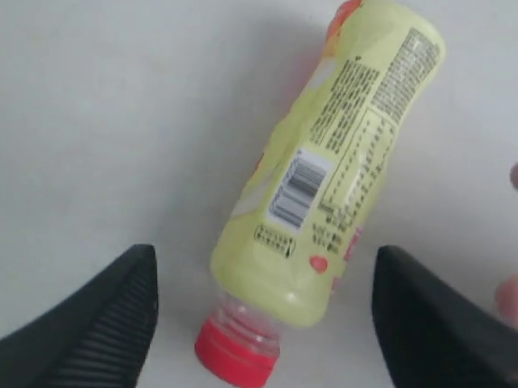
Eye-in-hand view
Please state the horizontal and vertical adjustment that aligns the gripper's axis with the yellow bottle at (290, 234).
12 millimeters right and 36 millimeters down

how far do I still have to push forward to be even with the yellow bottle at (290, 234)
approx. 83 millimeters

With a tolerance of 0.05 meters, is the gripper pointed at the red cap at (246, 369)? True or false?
false

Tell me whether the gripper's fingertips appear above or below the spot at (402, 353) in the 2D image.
above

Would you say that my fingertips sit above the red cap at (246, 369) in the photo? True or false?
true

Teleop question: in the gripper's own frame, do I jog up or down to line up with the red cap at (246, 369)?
down

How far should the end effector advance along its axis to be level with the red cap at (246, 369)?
approx. 61 millimeters

